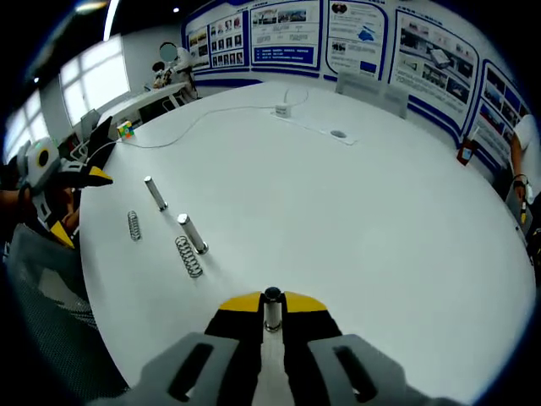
**Question:** Which one's nearer, point (357, 103) or point (392, 314)?
**Answer:** point (392, 314)

**Question:** How far does point (170, 192) lie from the point of view of this shot in m?
**Answer:** 0.257

**Question:** Not the pixel distance, the real one: how far is point (361, 292) from point (170, 192) in m?
**Answer:** 0.303

**Question:** Work out how far point (361, 292) is from the camera's viewpoint. (in m)
**Answer:** 0.158

**Question:** Distance from camera: which is greater, point (253, 255) or point (421, 211)?
**Answer:** point (421, 211)

**Question:** How far from the camera would you say point (279, 326) is in m?
**Answer:** 0.140

**Question:** What is the direct line distance between point (279, 326) and point (357, 103) in m?
**Answer:** 0.901

